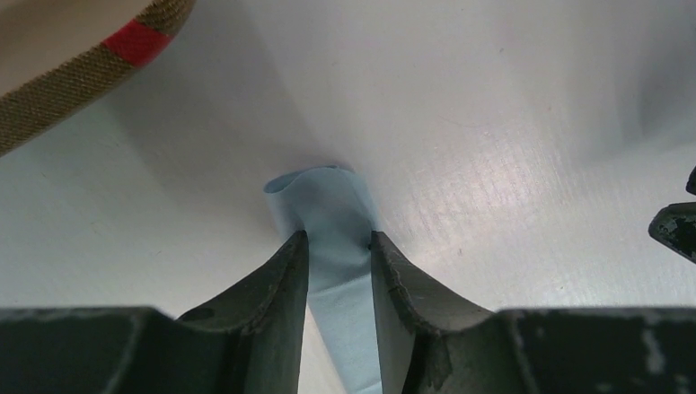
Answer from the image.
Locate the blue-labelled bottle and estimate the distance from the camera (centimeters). Not in this picture
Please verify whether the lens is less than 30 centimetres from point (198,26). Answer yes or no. Yes
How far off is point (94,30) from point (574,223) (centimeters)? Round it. About 17 centimetres
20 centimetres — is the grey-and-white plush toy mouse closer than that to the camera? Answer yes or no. No grey-and-white plush toy mouse visible
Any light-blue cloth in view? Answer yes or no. Yes
